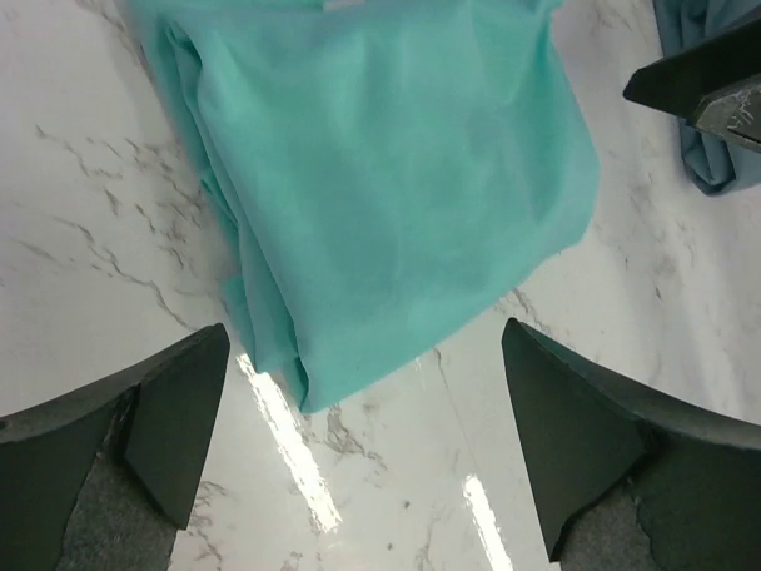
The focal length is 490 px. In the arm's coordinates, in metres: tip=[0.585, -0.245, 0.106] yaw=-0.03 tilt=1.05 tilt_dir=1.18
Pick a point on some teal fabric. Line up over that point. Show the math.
Teal fabric: at (389, 148)
Going straight down, the gripper lands at: (282, 326)
Gap right in the image ~ 0.043 m
Gap up in the image ~ 0.077 m
Image right, in the arm's axes = (cos(yaw), sin(yaw)) = (cos(-0.03), sin(-0.03)) = (1.000, -0.030)
Image up, in the arm's axes = (-sin(yaw), cos(yaw)) = (0.030, 1.000)
Move = gap right * image right + gap up * image up = 0.043 * (1.000, -0.030) + 0.077 * (0.030, 1.000) = (0.045, 0.076) m
Target = tip + move = (0.585, -0.245) + (0.045, 0.076) = (0.630, -0.169) m
Length of the move = sqrt(0.045**2 + 0.076**2) = 0.088 m
Lined up to begin with (within 0.02 m)? 0.088 >= 0.02, so no
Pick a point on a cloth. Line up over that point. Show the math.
Cloth: at (699, 1)
Going straight down, the gripper lands at: (282, 326)
Gap right in the image ~ 0.360 m
Gap up in the image ~ 0.257 m
Image right, in the arm's axes = (cos(yaw), sin(yaw)) = (cos(-0.03), sin(-0.03)) = (1.000, -0.030)
Image up, in the arm's axes = (-sin(yaw), cos(yaw)) = (0.030, 1.000)
Move = gap right * image right + gap up * image up = 0.360 * (1.000, -0.030) + 0.257 * (0.030, 1.000) = (0.368, 0.246) m
Target = tip + move = (0.585, -0.245) + (0.368, 0.246) = (0.953, 0.001) m
Length of the move = sqrt(0.368**2 + 0.246**2) = 0.443 m
Lined up to begin with (within 0.02 m)? 0.443 >= 0.02, so no
